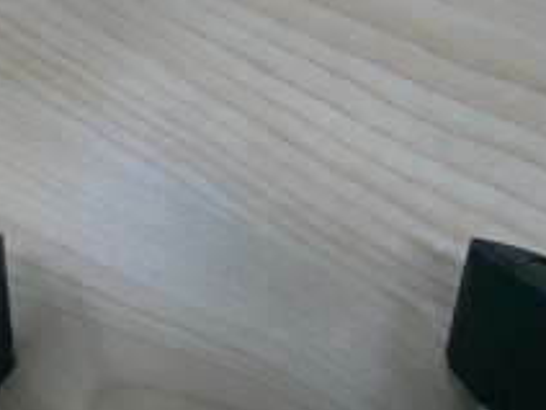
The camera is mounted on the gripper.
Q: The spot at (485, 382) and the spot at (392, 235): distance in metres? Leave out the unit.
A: 0.037
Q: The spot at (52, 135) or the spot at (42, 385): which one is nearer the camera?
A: spot at (42, 385)
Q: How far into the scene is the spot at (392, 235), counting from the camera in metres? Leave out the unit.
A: 0.118
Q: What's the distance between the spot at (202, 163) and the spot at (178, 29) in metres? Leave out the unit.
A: 0.041
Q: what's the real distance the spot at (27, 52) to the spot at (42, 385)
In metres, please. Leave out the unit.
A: 0.082
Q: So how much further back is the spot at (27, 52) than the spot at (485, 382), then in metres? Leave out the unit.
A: 0.043
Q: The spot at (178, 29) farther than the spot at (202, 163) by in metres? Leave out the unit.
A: 0.020
